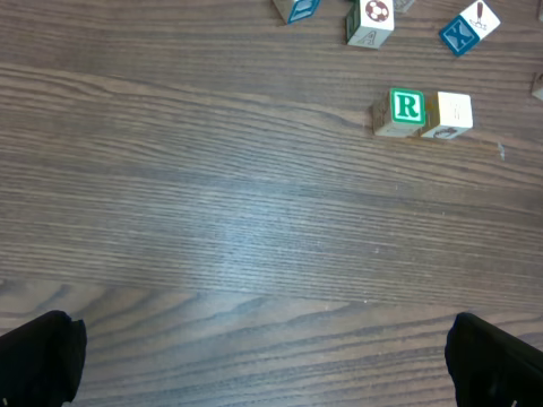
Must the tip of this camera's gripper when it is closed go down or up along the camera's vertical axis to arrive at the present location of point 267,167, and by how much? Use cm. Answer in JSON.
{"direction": "up", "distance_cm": 6.3}

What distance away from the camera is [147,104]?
0.29 meters

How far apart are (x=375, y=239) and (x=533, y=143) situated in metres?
0.20

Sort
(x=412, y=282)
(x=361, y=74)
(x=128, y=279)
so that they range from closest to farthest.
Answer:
(x=128, y=279) < (x=412, y=282) < (x=361, y=74)

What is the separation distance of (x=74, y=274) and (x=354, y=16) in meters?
0.31

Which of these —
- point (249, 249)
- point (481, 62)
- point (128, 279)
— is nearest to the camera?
point (128, 279)

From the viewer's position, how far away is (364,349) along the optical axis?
0.945 feet

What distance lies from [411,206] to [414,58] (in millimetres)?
143

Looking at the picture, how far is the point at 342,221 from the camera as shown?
0.998 ft

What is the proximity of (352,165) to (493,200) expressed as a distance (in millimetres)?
137

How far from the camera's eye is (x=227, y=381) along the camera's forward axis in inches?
10.29

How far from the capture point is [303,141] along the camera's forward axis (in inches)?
12.19

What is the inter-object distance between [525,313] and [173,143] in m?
0.33

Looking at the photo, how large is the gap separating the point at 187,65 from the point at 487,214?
29.2 centimetres

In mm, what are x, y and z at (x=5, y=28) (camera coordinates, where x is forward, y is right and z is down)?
(272, -207, -136)

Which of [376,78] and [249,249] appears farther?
[376,78]

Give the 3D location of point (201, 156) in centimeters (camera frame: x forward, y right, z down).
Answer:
(28.8, -5.5, -3.7)

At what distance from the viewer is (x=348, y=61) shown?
0.33 meters

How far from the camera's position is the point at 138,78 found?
28.8 centimetres

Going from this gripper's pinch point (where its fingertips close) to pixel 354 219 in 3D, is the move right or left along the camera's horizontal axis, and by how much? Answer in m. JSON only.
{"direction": "right", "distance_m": 0.074}

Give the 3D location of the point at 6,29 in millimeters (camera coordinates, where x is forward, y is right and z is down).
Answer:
(272, -206, -135)

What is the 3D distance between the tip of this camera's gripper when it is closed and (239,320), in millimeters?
185

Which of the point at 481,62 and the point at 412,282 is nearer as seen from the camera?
the point at 412,282

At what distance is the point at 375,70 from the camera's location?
1.111 ft

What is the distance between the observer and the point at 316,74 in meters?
0.32

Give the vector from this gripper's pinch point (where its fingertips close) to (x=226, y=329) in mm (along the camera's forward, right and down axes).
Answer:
(173, -27, 59)
